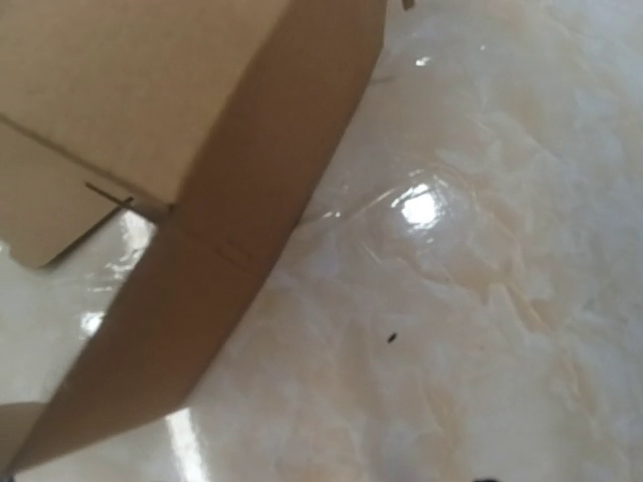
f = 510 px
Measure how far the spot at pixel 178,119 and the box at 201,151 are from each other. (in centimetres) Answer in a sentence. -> The box at 201,151 lies at a distance from the spot at pixel 178,119 of about 0.8 centimetres.
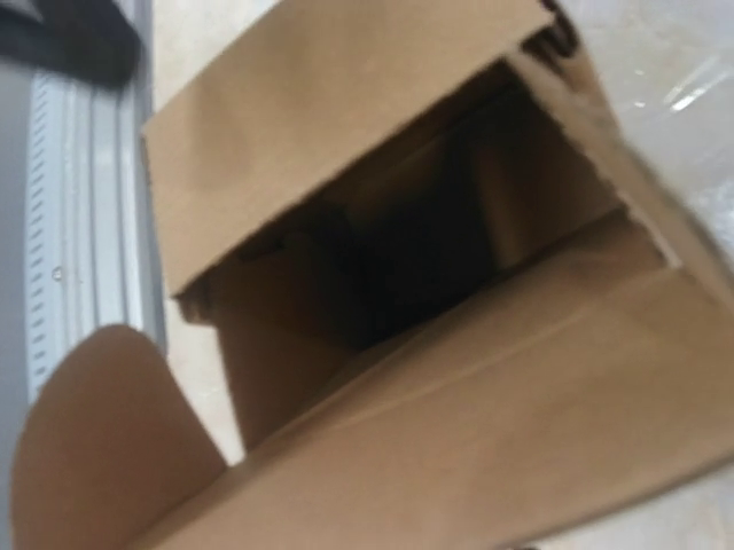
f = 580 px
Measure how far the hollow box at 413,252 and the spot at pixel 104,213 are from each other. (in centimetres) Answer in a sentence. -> The spot at pixel 104,213 lies at a distance from the hollow box at 413,252 of about 21.7 centimetres.
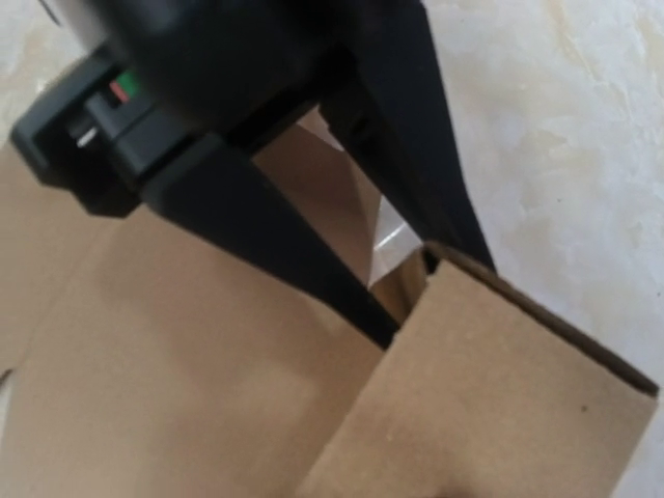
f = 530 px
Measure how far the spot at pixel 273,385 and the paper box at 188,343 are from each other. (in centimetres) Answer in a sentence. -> The paper box at 188,343 lies at a distance from the spot at pixel 273,385 of about 3.6 centimetres.
